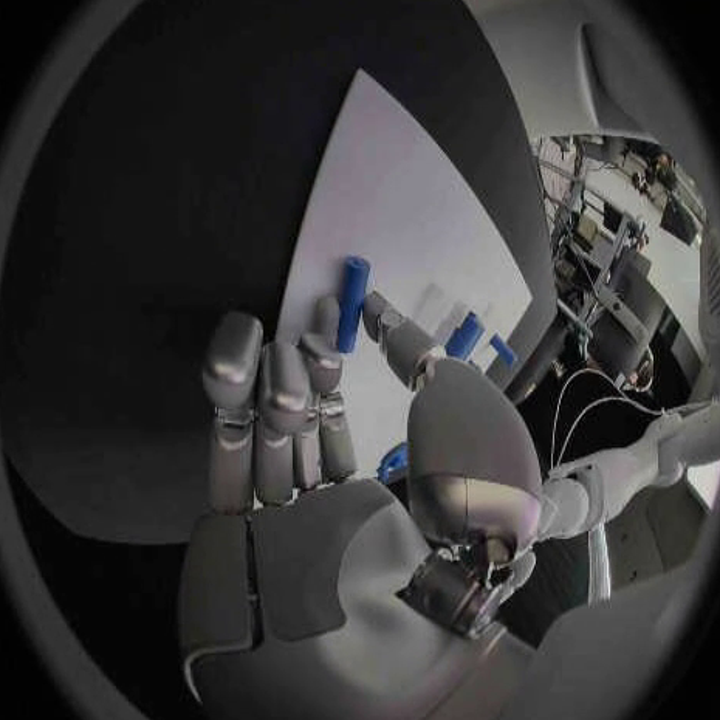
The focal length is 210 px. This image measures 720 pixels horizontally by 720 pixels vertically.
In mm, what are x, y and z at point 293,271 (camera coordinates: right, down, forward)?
(-36, -38, 105)

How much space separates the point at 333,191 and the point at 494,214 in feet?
0.47

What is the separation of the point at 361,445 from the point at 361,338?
14.6 centimetres

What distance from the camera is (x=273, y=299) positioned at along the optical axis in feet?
0.37

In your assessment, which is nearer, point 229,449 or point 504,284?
point 229,449

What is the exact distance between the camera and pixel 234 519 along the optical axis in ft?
0.21

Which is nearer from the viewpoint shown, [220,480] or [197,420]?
[220,480]

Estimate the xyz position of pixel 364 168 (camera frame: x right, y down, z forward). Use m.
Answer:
(0.002, -0.077, 0.087)

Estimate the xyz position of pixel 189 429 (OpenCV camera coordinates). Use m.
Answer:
(-0.140, 0.046, 0.133)

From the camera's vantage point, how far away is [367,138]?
0.08 m

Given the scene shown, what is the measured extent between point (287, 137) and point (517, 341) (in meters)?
0.49

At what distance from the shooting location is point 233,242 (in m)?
0.09

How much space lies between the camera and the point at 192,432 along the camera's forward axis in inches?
5.37

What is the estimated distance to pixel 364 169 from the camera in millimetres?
88

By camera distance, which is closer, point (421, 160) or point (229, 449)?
point (229, 449)

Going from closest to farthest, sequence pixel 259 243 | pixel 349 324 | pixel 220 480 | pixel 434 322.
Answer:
pixel 220 480, pixel 259 243, pixel 349 324, pixel 434 322

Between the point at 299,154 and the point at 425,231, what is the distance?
0.281 feet

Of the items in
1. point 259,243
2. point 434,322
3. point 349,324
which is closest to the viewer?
point 259,243

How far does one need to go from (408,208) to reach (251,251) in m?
0.09

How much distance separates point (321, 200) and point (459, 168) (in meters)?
0.09

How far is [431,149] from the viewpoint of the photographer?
0.300ft

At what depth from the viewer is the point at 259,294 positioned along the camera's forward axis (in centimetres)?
10.8

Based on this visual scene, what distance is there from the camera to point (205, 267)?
0.280 ft
